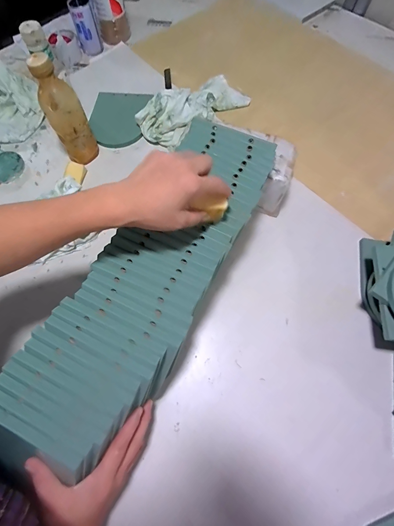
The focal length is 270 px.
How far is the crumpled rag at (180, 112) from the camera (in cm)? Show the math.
Endpoints: (142, 136), (229, 84)
Actual size ≈ 23.9 cm
Apparent size = √((229 - 142)² + (136 - 84)²) = 101 px
Distance from the camera = focal length × actual size / apparent size = 270 × 23.9 / 101 = 63.9 cm
